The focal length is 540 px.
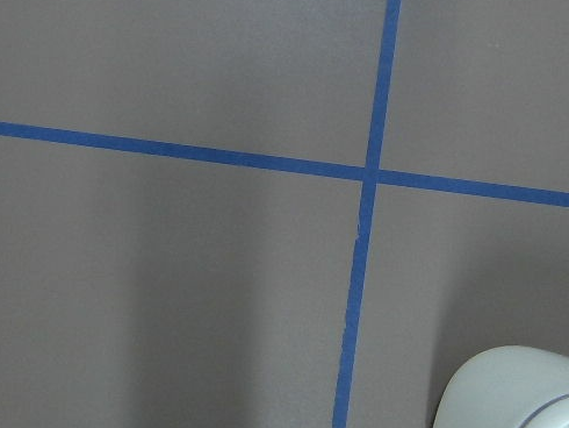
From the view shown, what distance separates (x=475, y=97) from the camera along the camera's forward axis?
387mm

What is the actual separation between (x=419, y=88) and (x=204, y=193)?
17.4 centimetres

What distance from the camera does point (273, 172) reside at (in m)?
0.391

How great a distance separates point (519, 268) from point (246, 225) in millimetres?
197

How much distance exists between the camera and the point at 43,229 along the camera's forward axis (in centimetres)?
39.6

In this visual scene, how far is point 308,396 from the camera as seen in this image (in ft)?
1.282

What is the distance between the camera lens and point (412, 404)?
38.8 cm

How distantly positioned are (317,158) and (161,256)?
0.135m

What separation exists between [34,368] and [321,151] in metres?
0.265

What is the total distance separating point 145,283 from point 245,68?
0.174 metres

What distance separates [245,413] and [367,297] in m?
0.121

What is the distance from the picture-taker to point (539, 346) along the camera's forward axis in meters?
0.386

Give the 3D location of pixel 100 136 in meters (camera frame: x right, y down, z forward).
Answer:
(-0.137, -0.057, 0.395)

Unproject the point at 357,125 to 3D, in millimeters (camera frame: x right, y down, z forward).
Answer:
(53, -65, 390)

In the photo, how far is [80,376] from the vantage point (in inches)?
15.58

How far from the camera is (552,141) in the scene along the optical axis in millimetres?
386

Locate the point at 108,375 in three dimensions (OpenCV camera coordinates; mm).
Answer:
(-129, 118, 395)

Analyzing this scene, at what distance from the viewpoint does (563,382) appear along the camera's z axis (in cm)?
27.8
